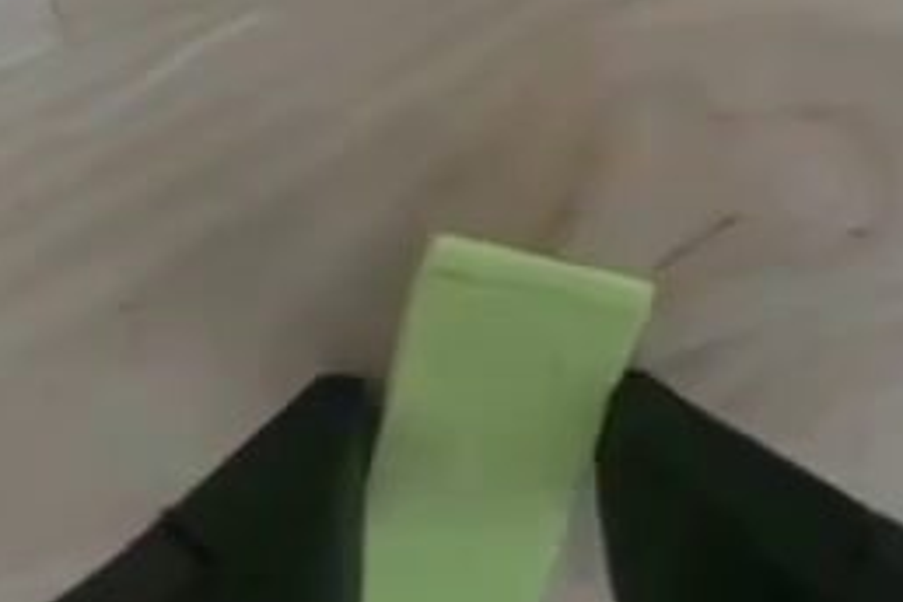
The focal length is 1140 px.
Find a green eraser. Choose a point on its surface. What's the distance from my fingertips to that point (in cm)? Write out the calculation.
Where the fingertips would meet: at (484, 433), depth ≈ 11.0 cm
Green eraser: at (523, 323), depth ≈ 9.3 cm
Ahead = object depth − fingertip depth = 9.3 − 11.0 = -1.7 cm
Right of the fingertips ≈ 0.2 cm
Down from the fingertips ≈ -1.2 cm
Distance = √(ahead² + right² + down²) = √((-1.7)² + 0.2² + (-1.2)²) = 2.1 cm
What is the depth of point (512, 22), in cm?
9.7
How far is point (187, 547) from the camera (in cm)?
7.0
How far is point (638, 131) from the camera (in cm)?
10.0
